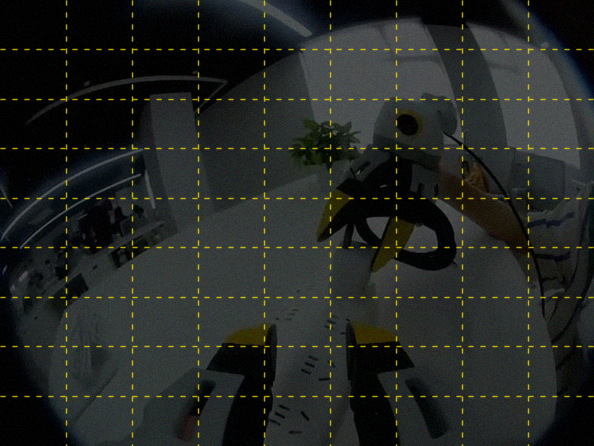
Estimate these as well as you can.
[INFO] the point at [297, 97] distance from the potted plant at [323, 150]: 190 centimetres
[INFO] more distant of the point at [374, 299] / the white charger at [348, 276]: the point at [374, 299]
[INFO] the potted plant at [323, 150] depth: 83 centimetres
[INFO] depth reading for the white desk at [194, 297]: 29 centimetres
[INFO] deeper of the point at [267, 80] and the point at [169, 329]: the point at [267, 80]
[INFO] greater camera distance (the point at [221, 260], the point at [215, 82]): the point at [215, 82]
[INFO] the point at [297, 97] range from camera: 210 centimetres
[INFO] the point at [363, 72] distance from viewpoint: 163 centimetres
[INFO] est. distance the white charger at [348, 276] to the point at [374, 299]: 7 centimetres
